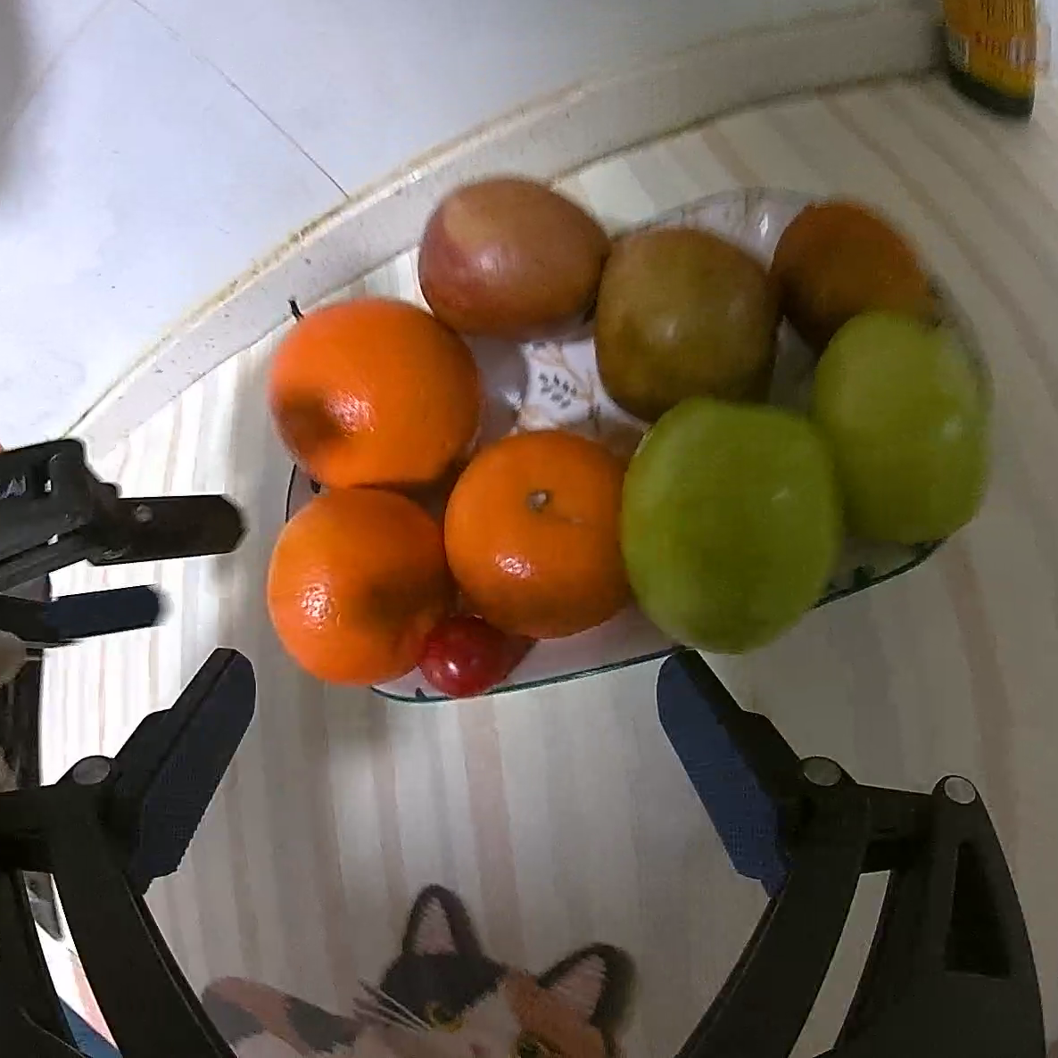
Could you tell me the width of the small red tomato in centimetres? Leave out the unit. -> 2.8
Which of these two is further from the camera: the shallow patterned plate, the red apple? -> red apple
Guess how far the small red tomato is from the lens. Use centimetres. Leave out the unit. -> 16.1
